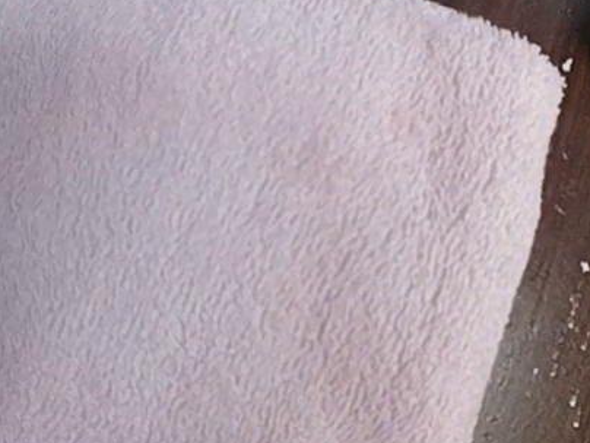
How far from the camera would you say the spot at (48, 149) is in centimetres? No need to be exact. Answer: 10
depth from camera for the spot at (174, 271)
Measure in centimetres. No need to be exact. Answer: 10
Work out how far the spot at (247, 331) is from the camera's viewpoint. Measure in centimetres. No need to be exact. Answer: 10
